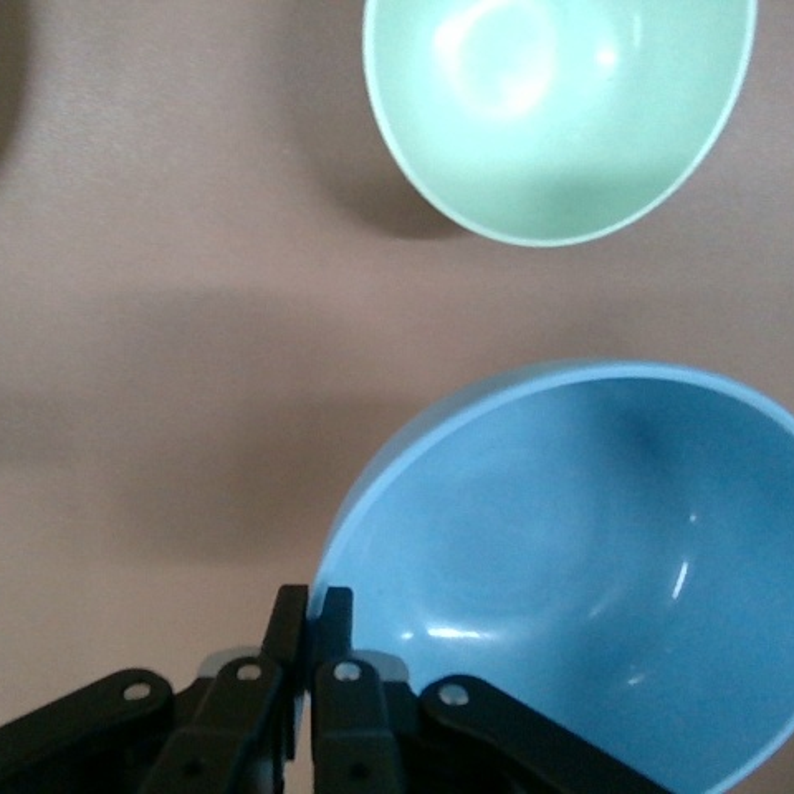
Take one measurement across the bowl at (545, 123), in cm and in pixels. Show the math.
Actual size ≈ 12.6 cm
Edge pixels: (377, 123), (725, 123)
Apparent size = 725 - 377 = 348 px
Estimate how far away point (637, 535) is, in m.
0.184
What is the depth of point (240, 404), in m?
0.305
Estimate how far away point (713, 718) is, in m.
0.165
